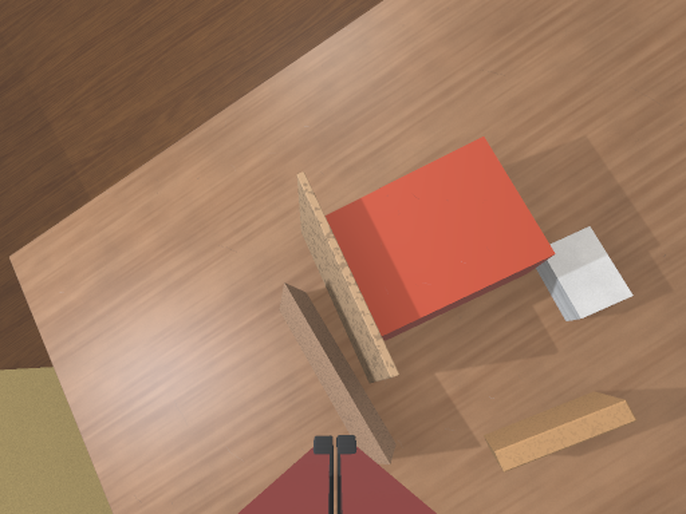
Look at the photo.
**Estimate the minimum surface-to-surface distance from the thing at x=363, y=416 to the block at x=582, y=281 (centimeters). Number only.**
13.9

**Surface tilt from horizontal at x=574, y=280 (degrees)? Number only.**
0

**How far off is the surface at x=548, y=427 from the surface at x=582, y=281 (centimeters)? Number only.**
8.9

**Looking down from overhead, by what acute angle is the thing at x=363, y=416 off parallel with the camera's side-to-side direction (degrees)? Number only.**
58

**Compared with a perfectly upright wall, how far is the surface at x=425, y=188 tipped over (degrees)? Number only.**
90

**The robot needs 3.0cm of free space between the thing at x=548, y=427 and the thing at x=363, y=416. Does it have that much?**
yes

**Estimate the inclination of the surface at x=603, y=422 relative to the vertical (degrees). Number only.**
90

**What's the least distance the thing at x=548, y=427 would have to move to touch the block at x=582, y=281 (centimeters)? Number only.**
4.6

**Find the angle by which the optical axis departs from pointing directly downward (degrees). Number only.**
15

